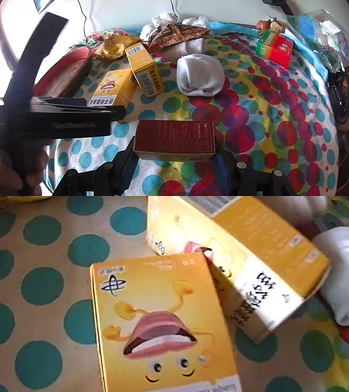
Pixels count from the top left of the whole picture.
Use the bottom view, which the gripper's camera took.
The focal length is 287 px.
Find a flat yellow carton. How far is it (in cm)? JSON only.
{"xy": [166, 356], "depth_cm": 10.3}
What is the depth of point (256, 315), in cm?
12.5
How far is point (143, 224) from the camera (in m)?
0.174
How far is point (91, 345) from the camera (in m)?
0.142
